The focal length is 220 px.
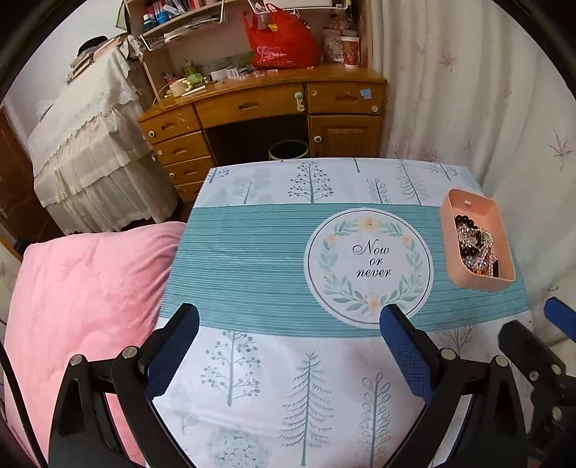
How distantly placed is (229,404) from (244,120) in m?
0.994

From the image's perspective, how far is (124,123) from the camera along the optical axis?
2.607 ft

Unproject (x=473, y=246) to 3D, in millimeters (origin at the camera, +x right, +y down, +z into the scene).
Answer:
(302, 4, 263)

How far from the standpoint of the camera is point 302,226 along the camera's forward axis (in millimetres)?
363

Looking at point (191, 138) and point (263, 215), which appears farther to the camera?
point (191, 138)

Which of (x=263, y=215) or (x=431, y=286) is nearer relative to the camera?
(x=431, y=286)

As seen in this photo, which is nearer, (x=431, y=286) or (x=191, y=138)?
(x=431, y=286)

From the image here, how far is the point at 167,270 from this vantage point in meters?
0.528

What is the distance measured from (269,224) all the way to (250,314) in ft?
0.506

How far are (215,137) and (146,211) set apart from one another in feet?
2.127

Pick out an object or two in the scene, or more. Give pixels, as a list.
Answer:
- pink quilted blanket (82,305)

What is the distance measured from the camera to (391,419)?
0.184 m

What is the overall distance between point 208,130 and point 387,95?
2.740 ft

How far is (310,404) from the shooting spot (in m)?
0.214

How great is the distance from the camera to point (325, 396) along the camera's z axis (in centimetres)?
21.8

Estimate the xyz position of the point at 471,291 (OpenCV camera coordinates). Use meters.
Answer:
(0.289, 0.074, 0.252)

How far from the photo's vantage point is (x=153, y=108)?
32.70 inches

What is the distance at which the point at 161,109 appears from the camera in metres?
0.776
